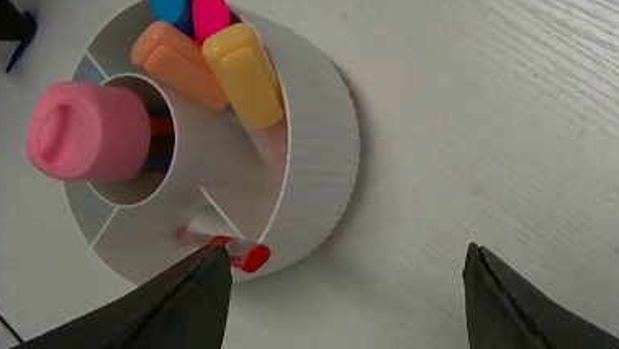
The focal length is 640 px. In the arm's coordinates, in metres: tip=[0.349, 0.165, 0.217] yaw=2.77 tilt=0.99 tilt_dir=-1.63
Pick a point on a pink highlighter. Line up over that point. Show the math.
Pink highlighter: pixel (90, 130)
Where the gripper would land: (527, 232)
Offset right in the image ~ -0.142 m
Offset up in the image ~ 0.042 m
Image right, in the arm's axes = (cos(yaw), sin(yaw)) = (cos(2.77), sin(2.77)) = (-0.932, 0.363)
Image up, in the arm's axes = (-sin(yaw), cos(yaw)) = (-0.363, -0.932)
Move = offset right * image right + offset up * image up = -0.142 * (-0.932, 0.363) + 0.042 * (-0.363, -0.932) = (0.117, -0.091) m
New position = tip + move = (0.349, 0.165) + (0.117, -0.091) = (0.466, 0.074) m
Length of the move = sqrt(0.117**2 + (-0.091)**2) = 0.148 m
Lined up already (within 0.02 m)? 0.148 >= 0.02, so no
